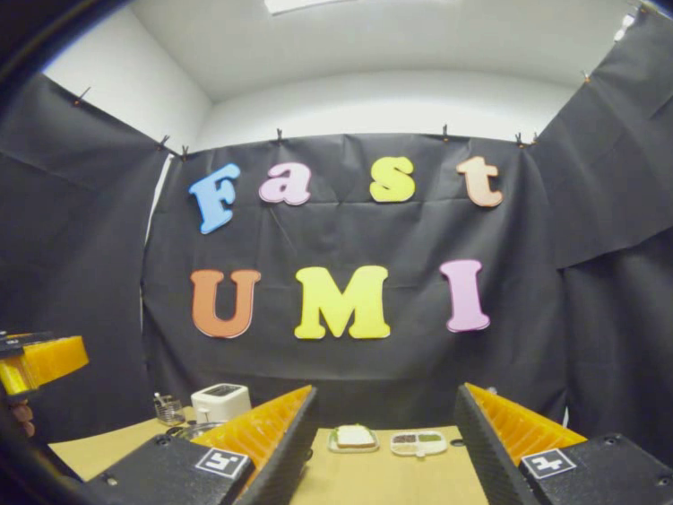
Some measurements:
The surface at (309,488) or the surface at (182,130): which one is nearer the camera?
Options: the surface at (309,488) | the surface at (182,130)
the surface at (309,488)

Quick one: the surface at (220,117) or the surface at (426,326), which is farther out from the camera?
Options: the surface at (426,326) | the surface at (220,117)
the surface at (220,117)

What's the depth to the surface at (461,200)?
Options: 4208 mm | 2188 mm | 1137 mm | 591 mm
1137 mm

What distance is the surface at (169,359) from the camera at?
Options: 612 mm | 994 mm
994 mm

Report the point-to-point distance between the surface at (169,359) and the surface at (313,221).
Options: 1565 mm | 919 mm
919 mm

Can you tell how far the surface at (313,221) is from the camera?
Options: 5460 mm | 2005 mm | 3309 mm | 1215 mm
1215 mm

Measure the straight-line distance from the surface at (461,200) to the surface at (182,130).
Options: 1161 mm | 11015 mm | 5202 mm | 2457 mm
2457 mm

